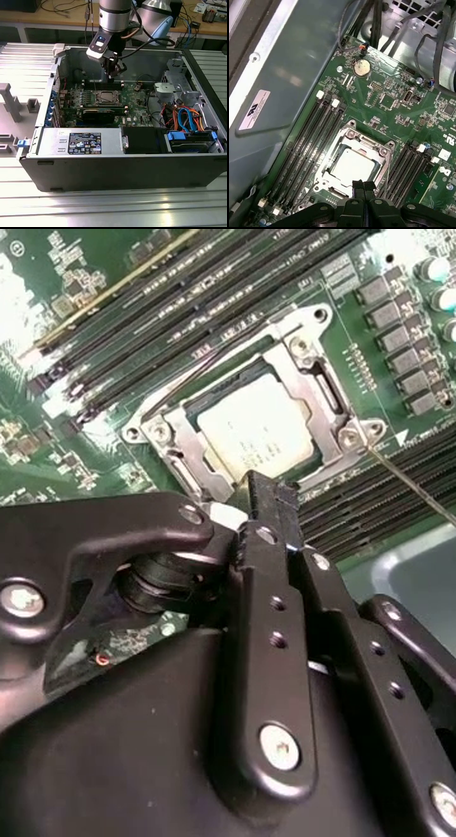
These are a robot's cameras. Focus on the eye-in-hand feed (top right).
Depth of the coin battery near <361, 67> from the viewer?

229 mm

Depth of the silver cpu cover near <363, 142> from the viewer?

229 mm

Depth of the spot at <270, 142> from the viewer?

194 mm

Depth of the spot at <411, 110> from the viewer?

232 mm

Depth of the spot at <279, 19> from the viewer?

89 mm

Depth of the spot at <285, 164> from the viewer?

238 mm

